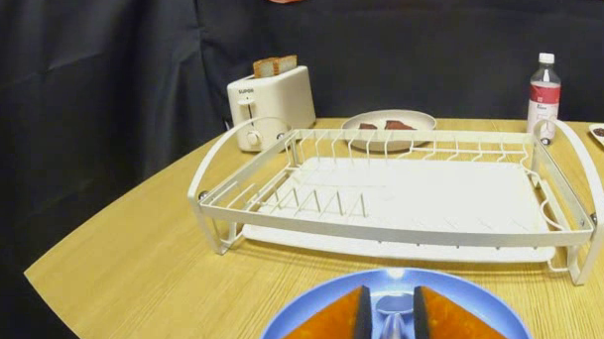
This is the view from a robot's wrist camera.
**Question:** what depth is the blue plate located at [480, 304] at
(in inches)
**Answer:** 8.0

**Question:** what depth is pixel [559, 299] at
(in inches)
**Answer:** 7.3

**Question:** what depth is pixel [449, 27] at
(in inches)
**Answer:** 26.0

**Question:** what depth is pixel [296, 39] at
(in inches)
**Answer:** 34.3

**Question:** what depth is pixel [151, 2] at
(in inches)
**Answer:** 31.9

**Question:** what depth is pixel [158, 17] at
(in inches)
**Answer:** 33.5

